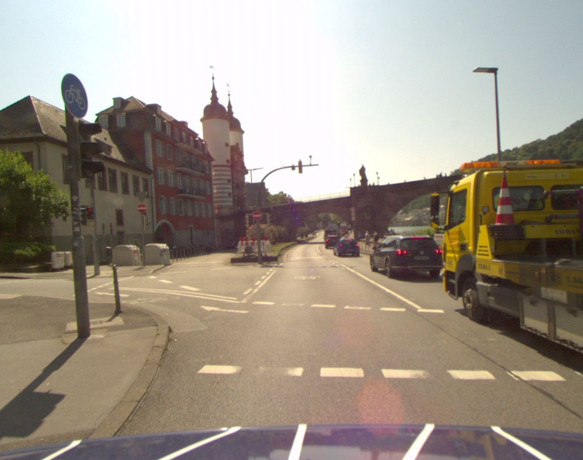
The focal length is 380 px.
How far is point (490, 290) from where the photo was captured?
5479 mm

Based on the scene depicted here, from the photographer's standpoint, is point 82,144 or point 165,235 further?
point 165,235

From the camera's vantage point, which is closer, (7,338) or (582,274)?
(582,274)

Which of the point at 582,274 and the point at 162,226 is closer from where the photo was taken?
the point at 582,274

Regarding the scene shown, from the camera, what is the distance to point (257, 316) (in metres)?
7.77

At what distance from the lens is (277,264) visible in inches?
910

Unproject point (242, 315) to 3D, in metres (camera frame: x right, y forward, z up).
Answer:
(-1.01, 7.90, -1.79)

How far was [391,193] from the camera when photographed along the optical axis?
219 ft

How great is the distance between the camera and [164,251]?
85.3 ft

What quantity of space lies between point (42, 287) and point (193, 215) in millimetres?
44165

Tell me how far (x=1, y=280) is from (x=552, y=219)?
2012cm

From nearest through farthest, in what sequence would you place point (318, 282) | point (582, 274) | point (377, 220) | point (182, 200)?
point (582, 274)
point (318, 282)
point (182, 200)
point (377, 220)

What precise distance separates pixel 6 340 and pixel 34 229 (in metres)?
27.1

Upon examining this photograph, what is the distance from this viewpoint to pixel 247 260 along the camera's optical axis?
25320 mm

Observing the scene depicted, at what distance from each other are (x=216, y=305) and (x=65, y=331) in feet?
11.0

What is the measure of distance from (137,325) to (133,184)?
3831cm

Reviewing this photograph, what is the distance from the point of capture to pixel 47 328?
676 cm

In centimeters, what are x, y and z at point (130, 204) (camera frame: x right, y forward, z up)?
(-1700, 4053, 271)

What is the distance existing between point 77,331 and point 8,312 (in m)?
3.27

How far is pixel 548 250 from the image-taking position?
5680 millimetres

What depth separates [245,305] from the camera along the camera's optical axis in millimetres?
9054

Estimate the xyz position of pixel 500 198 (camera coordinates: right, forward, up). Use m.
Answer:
(3.11, 5.50, 0.46)

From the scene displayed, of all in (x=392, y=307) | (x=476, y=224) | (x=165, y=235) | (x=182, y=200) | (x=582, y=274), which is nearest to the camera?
(x=582, y=274)
